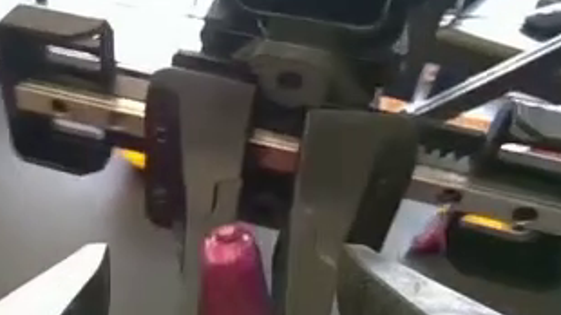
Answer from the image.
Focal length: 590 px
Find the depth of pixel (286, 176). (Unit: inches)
6.8
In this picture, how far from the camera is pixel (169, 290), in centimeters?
40.7
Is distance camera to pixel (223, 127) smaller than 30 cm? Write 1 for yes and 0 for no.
1
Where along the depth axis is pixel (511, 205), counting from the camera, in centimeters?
17.5
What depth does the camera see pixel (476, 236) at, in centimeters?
18.6
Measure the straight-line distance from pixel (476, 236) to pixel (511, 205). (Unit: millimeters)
16
